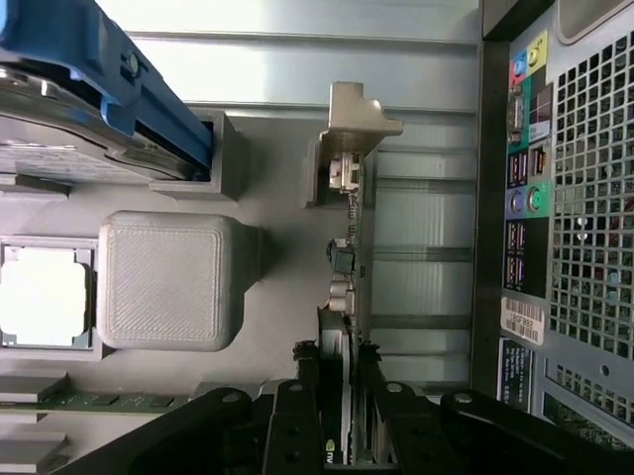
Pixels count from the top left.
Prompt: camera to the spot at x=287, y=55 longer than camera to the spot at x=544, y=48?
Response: yes

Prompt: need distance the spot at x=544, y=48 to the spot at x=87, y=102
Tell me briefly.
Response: ~19.1 cm

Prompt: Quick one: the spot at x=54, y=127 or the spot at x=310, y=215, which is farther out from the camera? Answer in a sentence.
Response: That's the spot at x=310, y=215.

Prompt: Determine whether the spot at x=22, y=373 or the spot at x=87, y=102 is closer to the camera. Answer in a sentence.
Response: It looks like the spot at x=87, y=102 is nearer.

